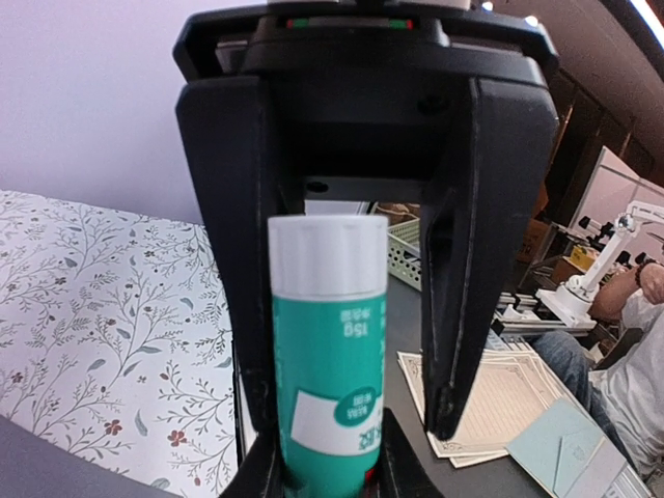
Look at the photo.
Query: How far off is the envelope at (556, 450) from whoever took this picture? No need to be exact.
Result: 37 cm
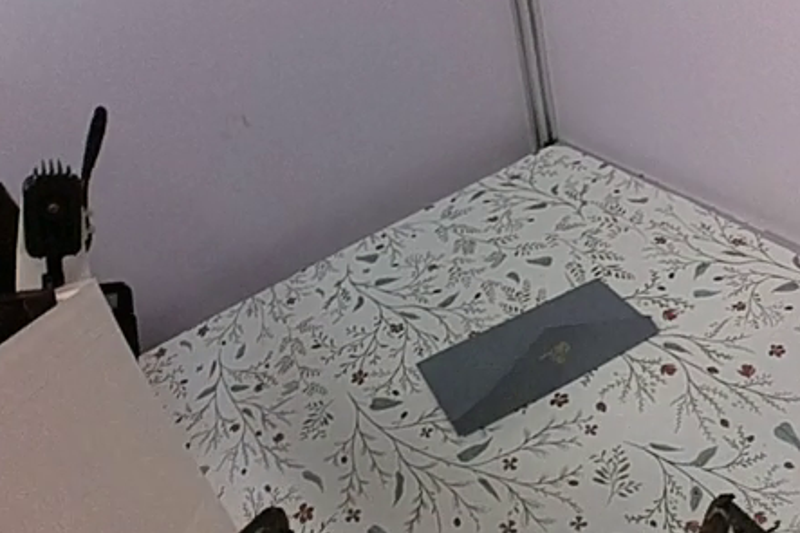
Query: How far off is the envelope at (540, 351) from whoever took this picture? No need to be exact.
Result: 60 cm
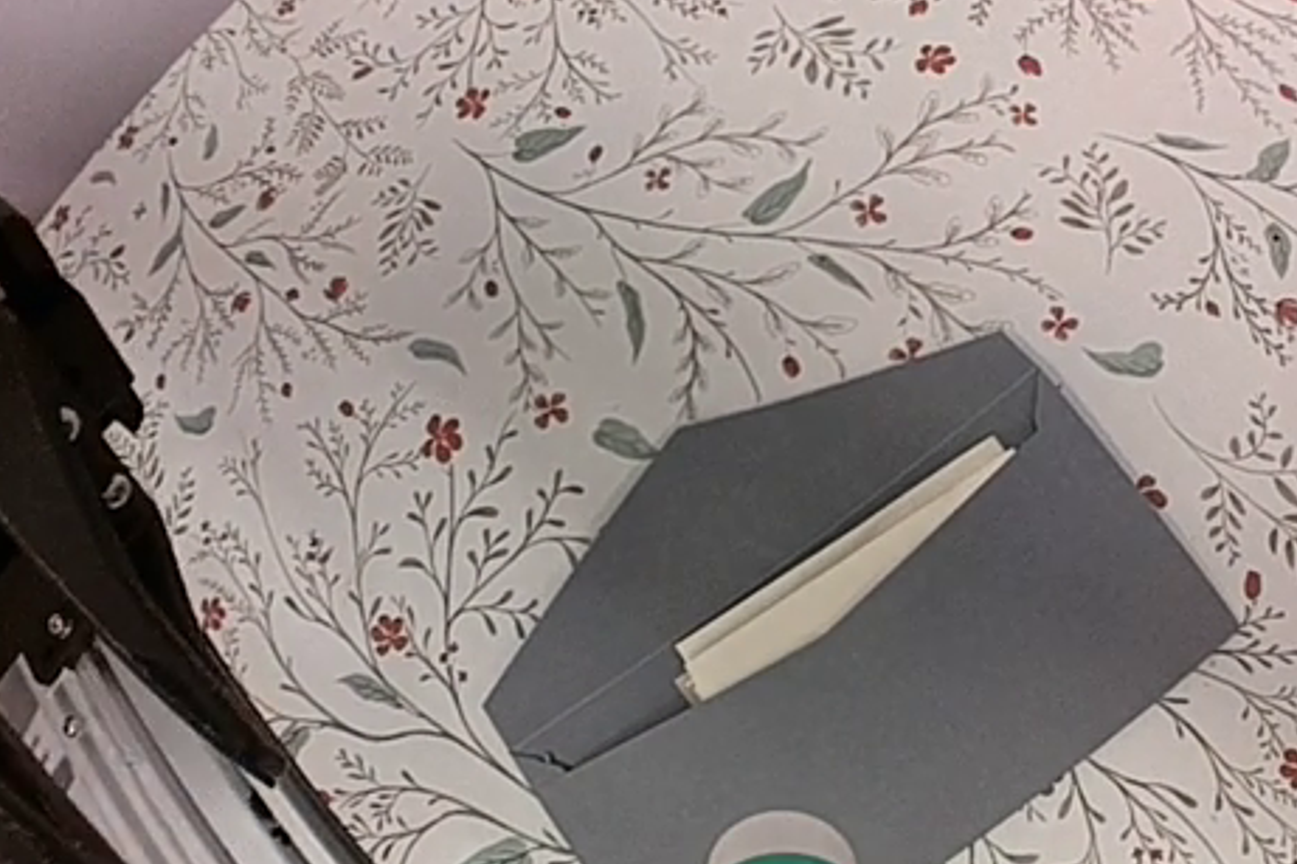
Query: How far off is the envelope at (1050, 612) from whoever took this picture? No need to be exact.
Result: 30 cm
